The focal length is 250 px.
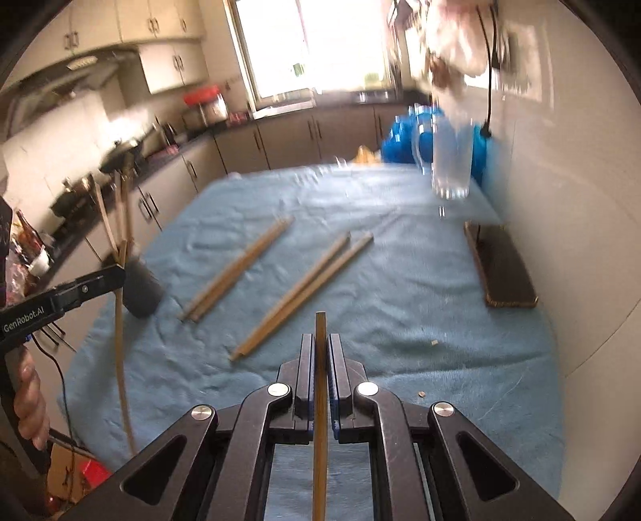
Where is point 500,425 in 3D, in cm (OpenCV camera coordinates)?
(16.4, 13.2, 14.2)

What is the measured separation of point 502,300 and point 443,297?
0.254ft

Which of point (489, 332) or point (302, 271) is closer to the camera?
point (489, 332)

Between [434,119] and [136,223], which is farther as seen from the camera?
[136,223]

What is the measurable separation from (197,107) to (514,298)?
1858 millimetres

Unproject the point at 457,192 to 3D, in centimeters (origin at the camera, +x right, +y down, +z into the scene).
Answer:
(27.3, -16.3, 39.8)

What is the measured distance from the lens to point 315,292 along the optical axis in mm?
297

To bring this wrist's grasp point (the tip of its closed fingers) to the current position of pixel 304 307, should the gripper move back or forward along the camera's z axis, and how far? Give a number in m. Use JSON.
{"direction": "forward", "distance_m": 0.156}

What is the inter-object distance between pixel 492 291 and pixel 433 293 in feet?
0.25

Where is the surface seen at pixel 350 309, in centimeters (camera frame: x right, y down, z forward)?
(3.8, 3.6, 27.2)

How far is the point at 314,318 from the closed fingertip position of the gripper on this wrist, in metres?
0.14

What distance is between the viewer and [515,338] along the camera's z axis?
7.73 inches

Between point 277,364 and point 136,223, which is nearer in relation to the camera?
point 277,364

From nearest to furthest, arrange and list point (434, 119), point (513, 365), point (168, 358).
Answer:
point (513, 365) → point (168, 358) → point (434, 119)

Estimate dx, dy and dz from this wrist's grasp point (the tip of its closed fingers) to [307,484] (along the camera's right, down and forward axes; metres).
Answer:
(-0.008, 0.133, 0.018)

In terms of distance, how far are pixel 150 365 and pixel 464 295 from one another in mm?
402

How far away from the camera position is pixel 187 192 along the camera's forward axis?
4.205 feet

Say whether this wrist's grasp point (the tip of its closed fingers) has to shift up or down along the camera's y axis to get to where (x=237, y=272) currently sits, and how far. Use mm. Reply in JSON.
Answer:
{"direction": "up", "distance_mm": 43}

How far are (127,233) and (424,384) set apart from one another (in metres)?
0.43

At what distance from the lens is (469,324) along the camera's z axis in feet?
0.74

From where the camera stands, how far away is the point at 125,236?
0.29 metres

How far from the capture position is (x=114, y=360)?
259mm

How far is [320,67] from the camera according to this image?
1423mm

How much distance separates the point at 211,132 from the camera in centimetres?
138.9

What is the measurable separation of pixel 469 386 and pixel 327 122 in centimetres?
148.3

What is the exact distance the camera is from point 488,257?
27.6 centimetres

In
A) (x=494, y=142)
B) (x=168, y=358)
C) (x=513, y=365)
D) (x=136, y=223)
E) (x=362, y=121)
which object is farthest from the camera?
(x=362, y=121)
